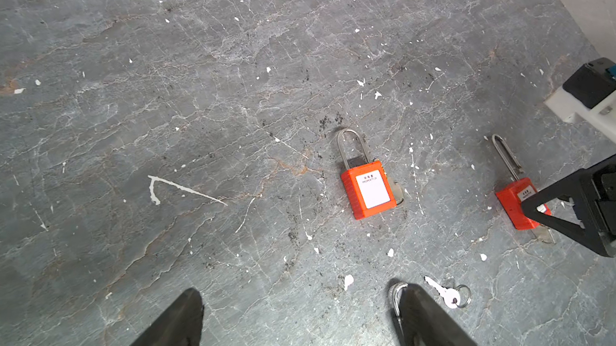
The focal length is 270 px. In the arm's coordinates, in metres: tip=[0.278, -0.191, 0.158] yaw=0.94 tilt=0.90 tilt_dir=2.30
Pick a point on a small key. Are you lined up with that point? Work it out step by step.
Small key: pixel (449, 294)
Going straight down, the gripper lands at: (255, 291)
Offset right in the image ≈ 0.192 m
Offset up in the image ≈ -0.006 m
Image right, in the arm's axes = (cos(yaw), sin(yaw)) = (cos(0.94), sin(0.94)) = (0.590, 0.808)
Image up, in the arm's axes = (-sin(yaw), cos(yaw)) = (-0.808, 0.590)
Move = offset right × image right + offset up × image up = 0.192 × (0.590, 0.808) + (-0.006) × (-0.808, 0.590) = (0.118, 0.152) m
New position = tip + move = (0.278, -0.191) + (0.118, 0.152) = (0.396, -0.039) m
Length of the move = √(0.118² + 0.152²) = 0.192 m
Lined up (within 0.02 m)? 0.192 ≥ 0.02, so no
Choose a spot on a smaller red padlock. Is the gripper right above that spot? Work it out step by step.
Smaller red padlock: pixel (366, 183)
Going straight down, the gripper lands at: (255, 291)
Offset right in the image ≈ 0.099 m
Offset up in the image ≈ 0.087 m
Image right, in the arm's axes = (cos(yaw), sin(yaw)) = (cos(0.94), sin(0.94)) = (0.590, 0.808)
Image up, in the arm's axes = (-sin(yaw), cos(yaw)) = (-0.808, 0.590)
Move = offset right × image right + offset up × image up = 0.099 × (0.590, 0.808) + 0.087 × (-0.808, 0.590) = (-0.012, 0.131) m
New position = tip + move = (0.278, -0.191) + (-0.012, 0.131) = (0.266, -0.060) m
Length of the move = √((-0.012)² + 0.131²) = 0.132 m
Lined up (within 0.02 m)? 0.132 ≥ 0.02, so no
